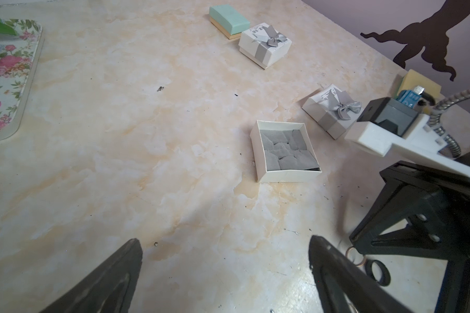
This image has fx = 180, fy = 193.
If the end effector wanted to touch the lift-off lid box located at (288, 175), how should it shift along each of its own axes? 8.1 cm to the right, 3.8 cm down and 12.0 cm forward
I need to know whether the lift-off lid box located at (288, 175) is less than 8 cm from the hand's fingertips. No
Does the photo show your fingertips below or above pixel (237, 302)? Above
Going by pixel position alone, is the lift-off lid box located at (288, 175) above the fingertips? Yes
